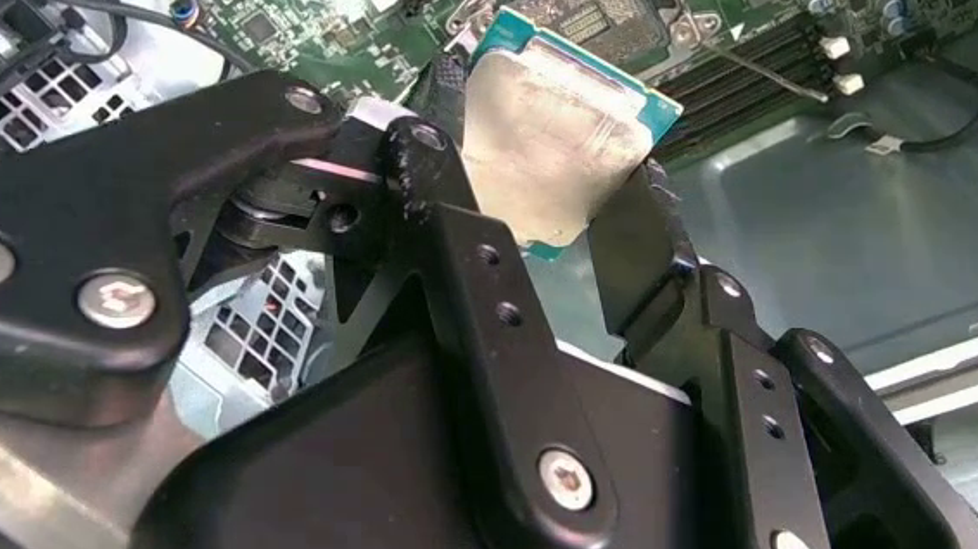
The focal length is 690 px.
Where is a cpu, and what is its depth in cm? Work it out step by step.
Location: (555, 114)
Endpoints: (464, 94), (619, 184)
Apparent size = sqrt((619 - 464)**2 + (184 - 94)**2) = 179 px
True size ~ 4.0 cm
Distance from the camera = focal length * true size / apparent size = 690 * 4.0 / 179 = 15.4 cm
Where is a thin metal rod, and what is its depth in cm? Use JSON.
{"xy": [762, 71], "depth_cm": 30.3}
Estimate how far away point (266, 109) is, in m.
0.097
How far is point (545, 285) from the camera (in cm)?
33.3
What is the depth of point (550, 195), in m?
0.155
